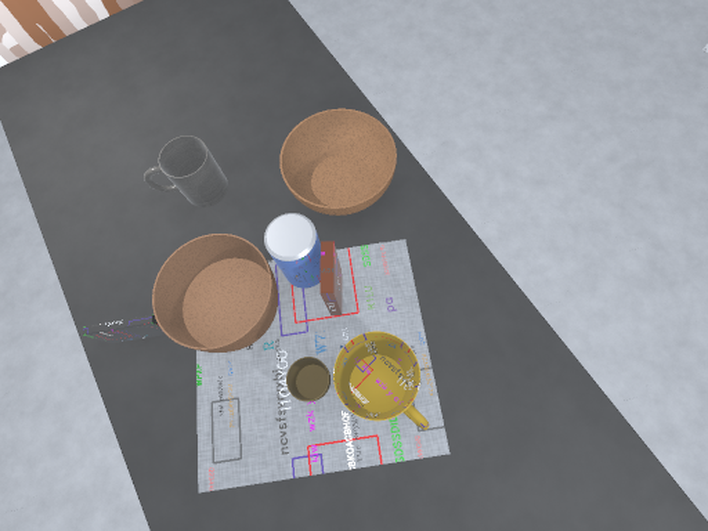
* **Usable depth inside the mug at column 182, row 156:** 3.4 in
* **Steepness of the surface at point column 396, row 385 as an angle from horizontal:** 0 degrees
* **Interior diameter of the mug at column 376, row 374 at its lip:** 3.7 in
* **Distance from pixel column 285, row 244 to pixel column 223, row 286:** 6.7 in
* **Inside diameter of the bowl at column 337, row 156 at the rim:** 6.6 in
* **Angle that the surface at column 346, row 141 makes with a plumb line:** 40 degrees
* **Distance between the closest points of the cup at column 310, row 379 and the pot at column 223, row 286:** 2.5 in
